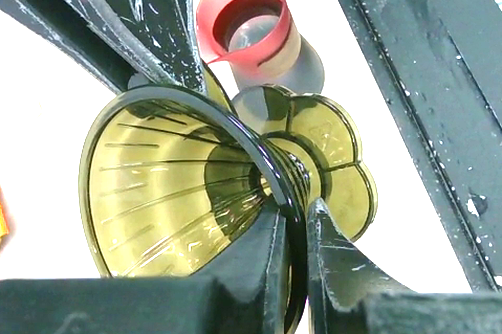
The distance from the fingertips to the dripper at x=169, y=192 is 7 cm.
